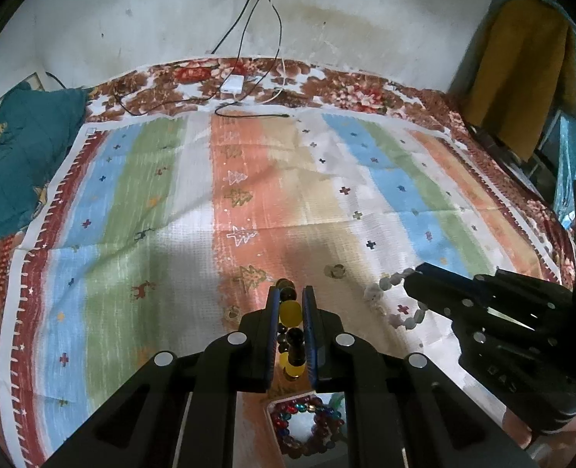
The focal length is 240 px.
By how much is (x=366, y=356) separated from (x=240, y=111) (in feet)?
2.066

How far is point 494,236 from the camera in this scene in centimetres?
43.9

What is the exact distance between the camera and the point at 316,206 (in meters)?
0.384

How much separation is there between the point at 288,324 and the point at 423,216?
1.356 ft

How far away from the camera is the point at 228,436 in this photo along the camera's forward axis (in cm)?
3.9

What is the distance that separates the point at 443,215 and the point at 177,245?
1.671 feet

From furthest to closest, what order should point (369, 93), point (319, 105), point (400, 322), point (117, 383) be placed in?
point (369, 93)
point (319, 105)
point (400, 322)
point (117, 383)

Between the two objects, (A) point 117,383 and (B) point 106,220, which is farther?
(B) point 106,220

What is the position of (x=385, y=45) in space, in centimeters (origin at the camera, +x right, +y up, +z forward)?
(43.4, 84.9, 74.6)

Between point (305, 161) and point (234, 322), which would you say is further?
point (305, 161)

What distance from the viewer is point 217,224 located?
329 millimetres

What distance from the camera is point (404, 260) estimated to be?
0.340 m

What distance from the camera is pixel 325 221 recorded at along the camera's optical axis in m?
0.368

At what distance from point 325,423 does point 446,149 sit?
0.929 m

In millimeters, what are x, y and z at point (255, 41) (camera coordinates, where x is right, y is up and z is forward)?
(-125, 731, 679)

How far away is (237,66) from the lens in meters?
0.705

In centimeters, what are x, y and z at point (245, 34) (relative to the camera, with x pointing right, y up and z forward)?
(-15.9, 74.5, 64.6)

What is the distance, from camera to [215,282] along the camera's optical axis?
0.909ft

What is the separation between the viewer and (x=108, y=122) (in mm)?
471

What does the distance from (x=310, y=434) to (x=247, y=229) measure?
27.6 cm

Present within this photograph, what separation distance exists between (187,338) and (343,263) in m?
0.224

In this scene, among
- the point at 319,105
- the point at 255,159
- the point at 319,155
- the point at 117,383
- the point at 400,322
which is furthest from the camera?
the point at 319,105
